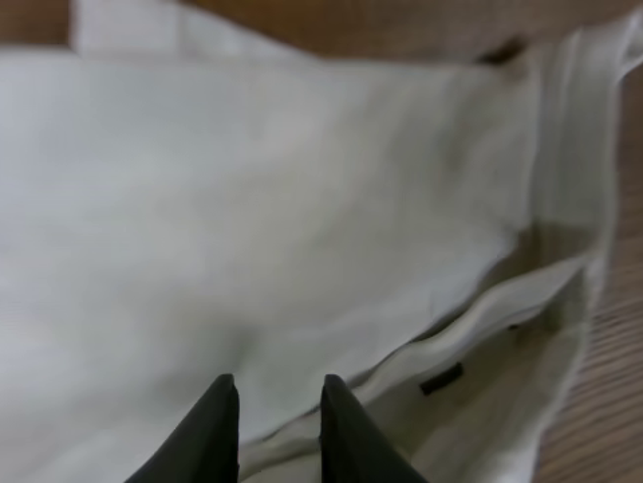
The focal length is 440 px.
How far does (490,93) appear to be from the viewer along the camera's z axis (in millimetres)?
162

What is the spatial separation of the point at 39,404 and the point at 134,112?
100 mm

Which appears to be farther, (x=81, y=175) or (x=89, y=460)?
(x=89, y=460)

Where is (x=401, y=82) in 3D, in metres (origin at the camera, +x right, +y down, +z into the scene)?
(0.027, -0.054, 0.150)

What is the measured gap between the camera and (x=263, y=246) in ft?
0.483

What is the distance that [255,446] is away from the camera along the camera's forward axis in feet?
0.532

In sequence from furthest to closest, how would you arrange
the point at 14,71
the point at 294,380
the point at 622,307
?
the point at 622,307
the point at 294,380
the point at 14,71

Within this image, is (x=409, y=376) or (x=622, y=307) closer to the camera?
(x=409, y=376)

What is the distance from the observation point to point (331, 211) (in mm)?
153

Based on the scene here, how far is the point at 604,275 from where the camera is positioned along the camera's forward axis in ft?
0.664

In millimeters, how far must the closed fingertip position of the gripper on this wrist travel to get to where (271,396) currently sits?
71

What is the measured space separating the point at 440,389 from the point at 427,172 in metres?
0.091

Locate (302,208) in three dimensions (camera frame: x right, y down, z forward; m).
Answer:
(-0.007, -0.011, 0.149)

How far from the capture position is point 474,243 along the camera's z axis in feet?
0.575

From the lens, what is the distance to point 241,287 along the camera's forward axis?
0.148m

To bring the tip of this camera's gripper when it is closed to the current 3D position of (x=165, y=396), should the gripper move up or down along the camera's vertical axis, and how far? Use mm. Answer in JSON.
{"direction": "down", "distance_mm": 21}

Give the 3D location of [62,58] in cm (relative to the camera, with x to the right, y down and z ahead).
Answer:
(-7.3, -5.1, 11.5)

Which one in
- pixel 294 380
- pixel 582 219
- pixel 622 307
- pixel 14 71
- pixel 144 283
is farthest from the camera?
pixel 622 307

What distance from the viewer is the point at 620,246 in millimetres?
201

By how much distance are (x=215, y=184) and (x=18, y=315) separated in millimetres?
73

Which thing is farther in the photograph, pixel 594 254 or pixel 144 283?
pixel 594 254

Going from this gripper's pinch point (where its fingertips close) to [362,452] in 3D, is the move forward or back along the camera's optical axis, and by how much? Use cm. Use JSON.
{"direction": "back", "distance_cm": 3.2}

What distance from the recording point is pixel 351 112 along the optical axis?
147mm

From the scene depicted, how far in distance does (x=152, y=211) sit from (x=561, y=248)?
16.1 centimetres

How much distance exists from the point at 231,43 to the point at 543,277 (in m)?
0.150

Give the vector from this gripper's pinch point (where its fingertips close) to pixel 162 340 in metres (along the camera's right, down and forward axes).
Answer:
(-0.045, 0.000, 0.049)

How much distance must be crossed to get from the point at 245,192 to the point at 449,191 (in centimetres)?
7.7
